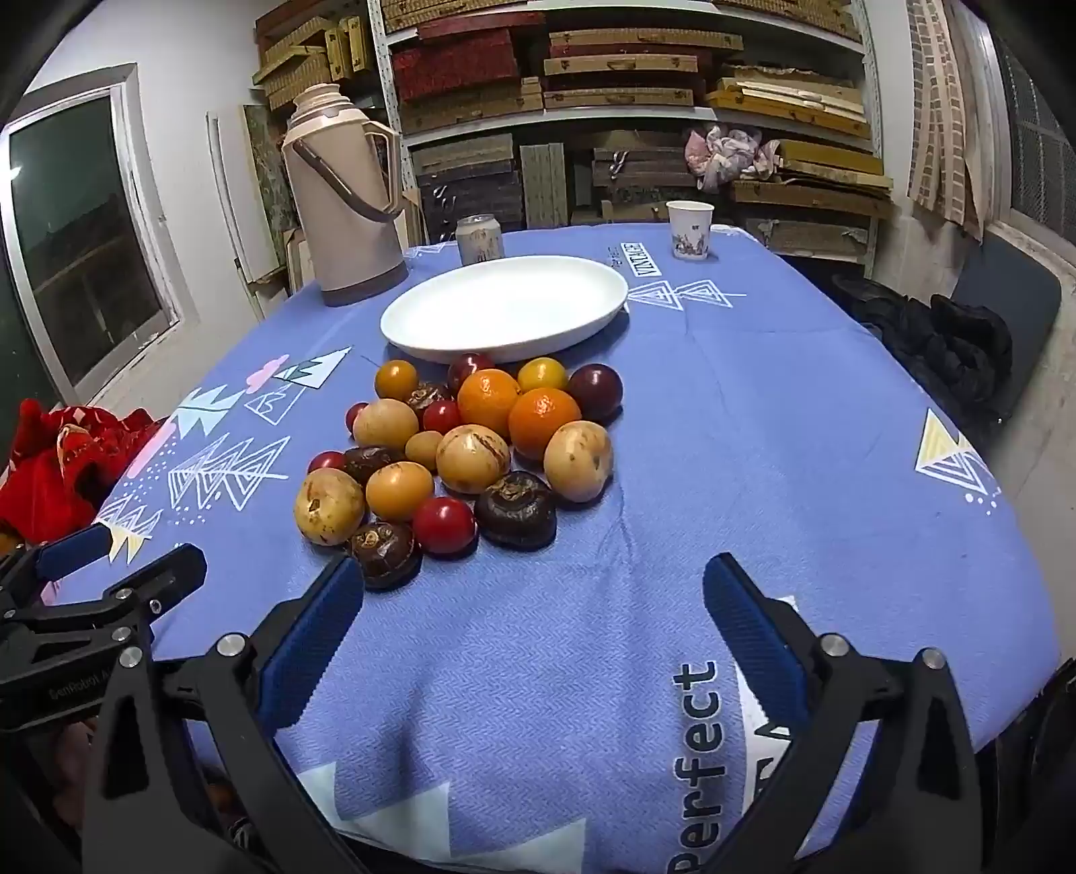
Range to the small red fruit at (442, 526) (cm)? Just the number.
20.6
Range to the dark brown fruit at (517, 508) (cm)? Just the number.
21.3
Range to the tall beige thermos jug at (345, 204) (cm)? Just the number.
50.0
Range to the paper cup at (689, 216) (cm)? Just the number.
49.8
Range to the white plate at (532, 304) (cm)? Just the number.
45.0
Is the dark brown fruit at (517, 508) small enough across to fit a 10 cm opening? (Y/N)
Y.
